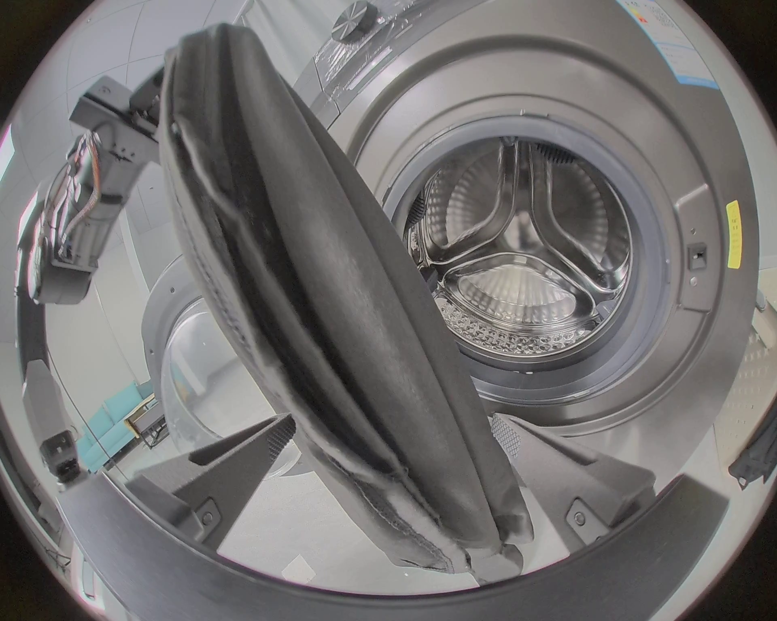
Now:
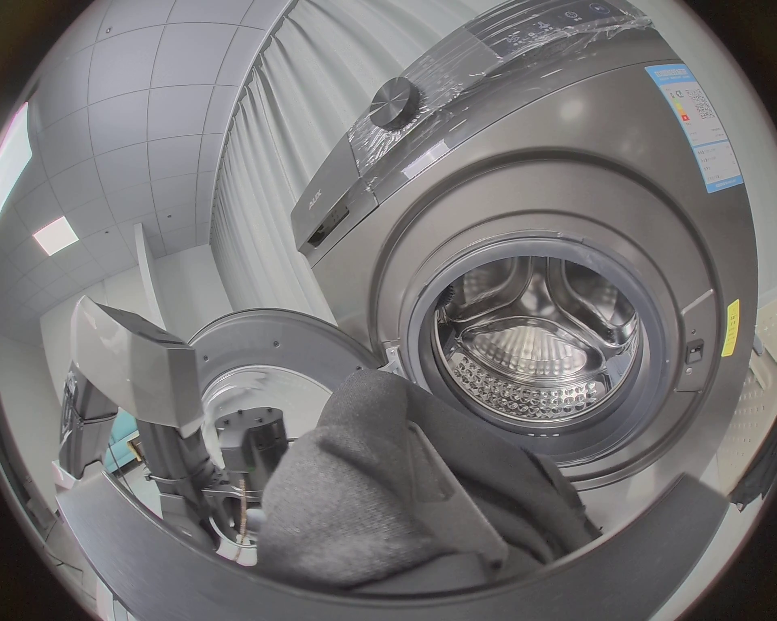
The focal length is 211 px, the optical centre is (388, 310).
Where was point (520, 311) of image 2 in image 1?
[504, 248]
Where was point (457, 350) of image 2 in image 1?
[440, 294]
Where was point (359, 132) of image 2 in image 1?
[324, 53]
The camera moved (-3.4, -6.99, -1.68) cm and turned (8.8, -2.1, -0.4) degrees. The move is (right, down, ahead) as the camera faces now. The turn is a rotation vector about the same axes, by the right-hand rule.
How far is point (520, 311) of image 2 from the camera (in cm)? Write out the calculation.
In image 1: (504, 248)
Lens distortion: too large to triangulate
Estimated depth ≈ 43.8 cm
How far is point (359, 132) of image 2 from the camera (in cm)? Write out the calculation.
In image 1: (324, 53)
Lens distortion: too large to triangulate
Estimated depth ≈ 20.8 cm
